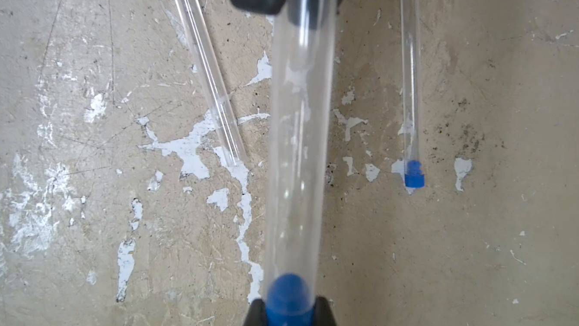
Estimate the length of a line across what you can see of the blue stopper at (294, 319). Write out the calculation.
True span ≈ 1.3 cm
Edge pixels: (267, 319), (312, 319)
Span in the image = 312 - 267 = 45 px
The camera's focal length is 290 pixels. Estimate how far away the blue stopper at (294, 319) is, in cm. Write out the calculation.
Depth = focal length · true span / span in the image = 290 · 1.3 / 45 = 8.4 cm
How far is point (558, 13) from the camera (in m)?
0.292
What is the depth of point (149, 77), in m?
0.195
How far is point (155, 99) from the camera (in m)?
0.198
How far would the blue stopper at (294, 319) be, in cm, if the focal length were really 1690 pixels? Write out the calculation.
Depth = focal length · true span / span in the image = 1690 · 1.3 / 45 = 48.8 cm
